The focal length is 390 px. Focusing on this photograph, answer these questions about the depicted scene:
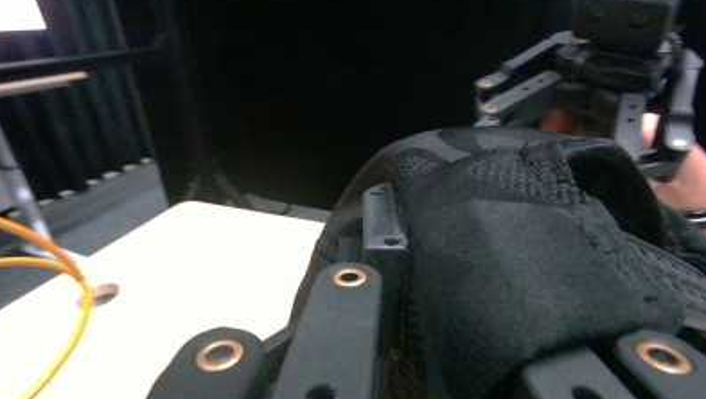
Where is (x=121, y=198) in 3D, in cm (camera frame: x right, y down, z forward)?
(-126.0, -0.5, 214.6)

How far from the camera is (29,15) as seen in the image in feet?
5.765

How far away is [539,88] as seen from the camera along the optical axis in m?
0.206

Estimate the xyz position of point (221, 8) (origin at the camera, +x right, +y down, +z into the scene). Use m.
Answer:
(-0.388, -0.568, 1.168)

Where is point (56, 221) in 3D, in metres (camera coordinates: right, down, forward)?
(-1.445, 0.110, 1.926)

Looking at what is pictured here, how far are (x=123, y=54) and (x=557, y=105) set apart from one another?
1.399 m

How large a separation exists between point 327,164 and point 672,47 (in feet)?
3.385

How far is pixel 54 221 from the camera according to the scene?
1.926 m

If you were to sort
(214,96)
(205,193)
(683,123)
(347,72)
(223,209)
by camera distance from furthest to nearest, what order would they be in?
(205,193)
(214,96)
(347,72)
(223,209)
(683,123)

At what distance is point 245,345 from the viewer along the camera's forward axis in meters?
0.063

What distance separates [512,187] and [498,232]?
0.013 m

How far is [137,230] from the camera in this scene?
2.049 ft

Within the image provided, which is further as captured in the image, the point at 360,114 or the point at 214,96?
the point at 214,96

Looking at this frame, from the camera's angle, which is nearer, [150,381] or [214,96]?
[150,381]

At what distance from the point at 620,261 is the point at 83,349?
1.623ft

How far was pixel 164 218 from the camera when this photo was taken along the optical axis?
2.173 ft

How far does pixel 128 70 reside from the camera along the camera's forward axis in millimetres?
2295

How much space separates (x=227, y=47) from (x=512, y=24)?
841 millimetres

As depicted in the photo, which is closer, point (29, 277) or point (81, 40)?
point (29, 277)

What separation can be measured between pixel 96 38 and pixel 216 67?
4.296 ft

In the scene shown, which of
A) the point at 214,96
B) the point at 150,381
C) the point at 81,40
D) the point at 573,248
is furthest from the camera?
the point at 81,40

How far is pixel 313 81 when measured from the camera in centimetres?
111.1

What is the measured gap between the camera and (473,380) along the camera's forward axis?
2.43 inches
